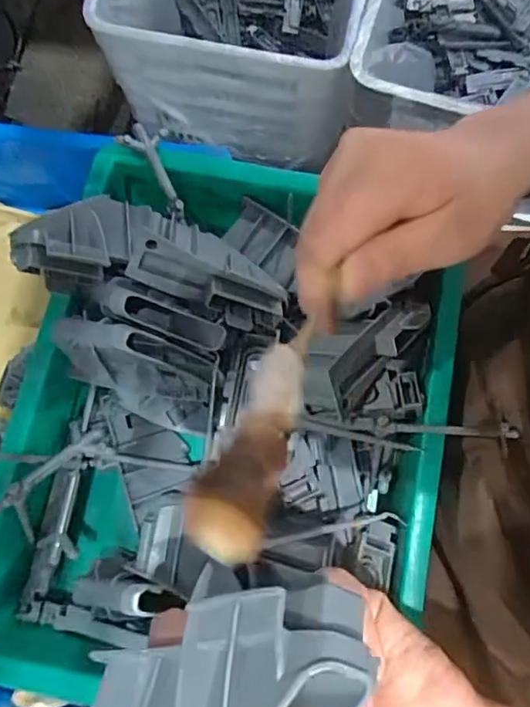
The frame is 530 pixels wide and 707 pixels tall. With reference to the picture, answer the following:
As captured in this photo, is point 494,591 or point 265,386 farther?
point 494,591

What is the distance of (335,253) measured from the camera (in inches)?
8.41

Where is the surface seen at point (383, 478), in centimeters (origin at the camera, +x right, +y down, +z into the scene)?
(8.0, 8.3, 36.4)

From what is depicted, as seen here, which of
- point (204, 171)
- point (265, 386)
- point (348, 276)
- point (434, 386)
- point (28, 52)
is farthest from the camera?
point (28, 52)

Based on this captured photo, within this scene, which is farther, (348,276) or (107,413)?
(107,413)

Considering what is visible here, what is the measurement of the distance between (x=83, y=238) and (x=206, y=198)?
107mm

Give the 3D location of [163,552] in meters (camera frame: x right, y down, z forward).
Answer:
(-0.061, 0.120, 0.340)

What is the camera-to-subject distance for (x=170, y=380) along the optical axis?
1.162 feet

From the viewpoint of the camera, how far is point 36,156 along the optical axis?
763 mm

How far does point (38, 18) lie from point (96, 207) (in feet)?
3.697

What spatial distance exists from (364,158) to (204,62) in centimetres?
58.1

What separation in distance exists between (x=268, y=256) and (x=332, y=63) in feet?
1.430

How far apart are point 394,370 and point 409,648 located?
0.178m

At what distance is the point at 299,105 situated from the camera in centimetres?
77.5

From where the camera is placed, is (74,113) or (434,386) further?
(74,113)

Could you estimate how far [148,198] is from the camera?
419 mm

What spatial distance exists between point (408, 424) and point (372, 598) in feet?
0.454

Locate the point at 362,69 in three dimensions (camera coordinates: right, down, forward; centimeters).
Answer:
(12.4, -35.8, 66.0)

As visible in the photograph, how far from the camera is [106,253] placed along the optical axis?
340 mm

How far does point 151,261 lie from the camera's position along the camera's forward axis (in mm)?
333

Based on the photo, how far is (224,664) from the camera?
141mm

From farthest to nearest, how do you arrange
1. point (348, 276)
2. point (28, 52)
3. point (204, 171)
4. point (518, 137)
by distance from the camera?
1. point (28, 52)
2. point (204, 171)
3. point (518, 137)
4. point (348, 276)

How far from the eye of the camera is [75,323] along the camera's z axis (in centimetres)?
33.7
